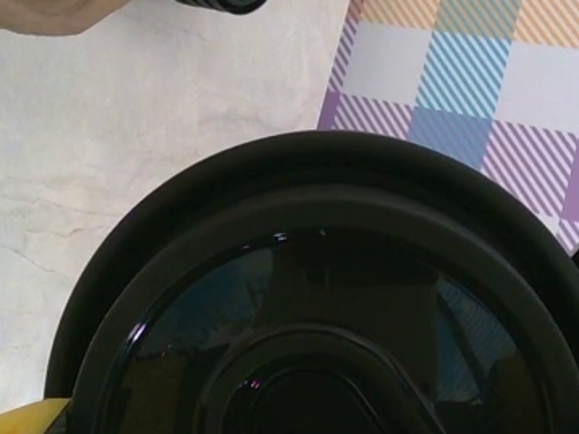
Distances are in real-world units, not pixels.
straight-line distance the spot at pixel x=490, y=88 to the spot at pixel x=38, y=229 = 50 centimeters
sensor-to-spot at pixel x=495, y=347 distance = 8 centimeters
true distance the spot at pixel x=94, y=190 to the spot at pixel x=212, y=243 = 32 centimeters
farther item, the spot at pixel x=94, y=190 vs the spot at pixel x=214, y=44 = The spot at pixel x=214, y=44
the spot at pixel x=38, y=229 observed depth = 35 centimeters
estimated depth of the spot at pixel x=401, y=285 = 8 centimeters
depth of the spot at pixel x=490, y=88 = 67 centimeters
estimated depth of the spot at pixel x=212, y=243 = 8 centimeters
